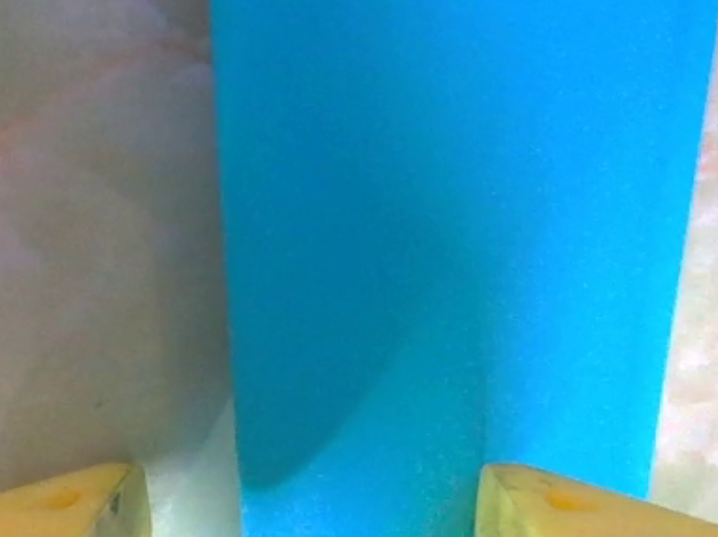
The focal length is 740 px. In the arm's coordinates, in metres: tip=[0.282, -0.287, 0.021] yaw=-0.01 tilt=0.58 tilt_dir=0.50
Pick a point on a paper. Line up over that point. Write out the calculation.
Paper: pixel (472, 147)
Spot straight below the gripper: (290, 434)
Error right in the image ≈ 0.028 m
Error up in the image ≈ 0.037 m
Image right, in the arm's axes = (cos(yaw), sin(yaw)) = (cos(-0.01), sin(-0.01)) = (1.000, -0.010)
Image up, in the arm's axes = (-sin(yaw), cos(yaw)) = (0.010, 1.000)
Move = error right * image right + error up * image up = 0.028 * (1.000, -0.010) + 0.037 * (0.010, 1.000) = (0.028, 0.037) m
Goal = tip + move = (0.282, -0.287) + (0.028, 0.037) = (0.310, -0.250) m
Distance to move = sqrt(0.028^2 + 0.037^2) = 0.046 m
Lined up before moving (within 0.02 m)? 0.046 >= 0.02, so no
